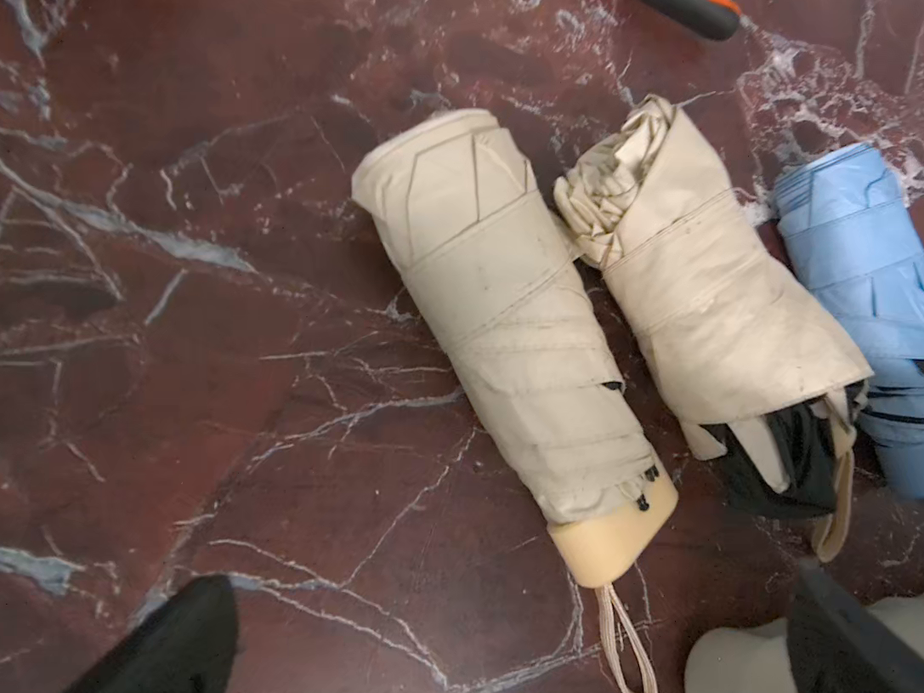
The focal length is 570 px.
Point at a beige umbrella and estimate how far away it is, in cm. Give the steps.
Location: (475, 241)
Edge pixels: (494, 439), (618, 372)
Span in pixels = √((618 − 494)² + (439 − 372)²) = 141 px
Physical span ≈ 5.0 cm
Distance from the camera = focal length × physical span / span in pixels = 570 × 5.0 / 141 = 20.2 cm
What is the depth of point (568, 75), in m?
0.28
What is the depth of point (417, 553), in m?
0.21
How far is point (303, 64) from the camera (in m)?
0.24
